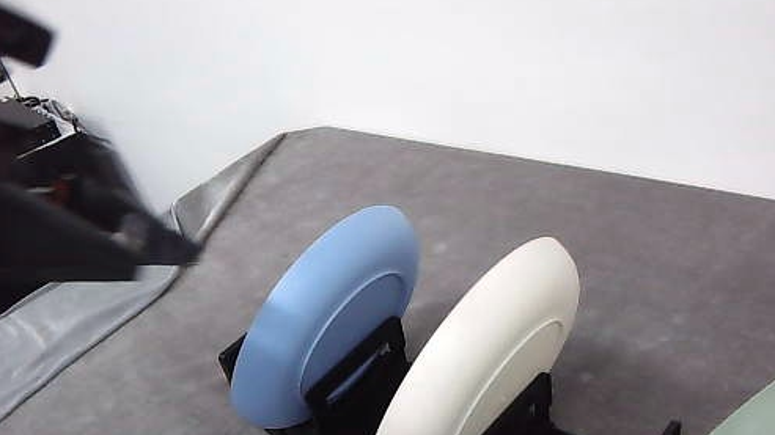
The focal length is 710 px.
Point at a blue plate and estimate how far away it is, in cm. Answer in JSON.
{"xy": [352, 280], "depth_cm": 48.3}
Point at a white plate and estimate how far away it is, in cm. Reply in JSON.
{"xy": [503, 335], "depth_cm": 38.2}
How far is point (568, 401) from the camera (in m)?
0.559
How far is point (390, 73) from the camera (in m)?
0.963
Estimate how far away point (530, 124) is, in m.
0.853
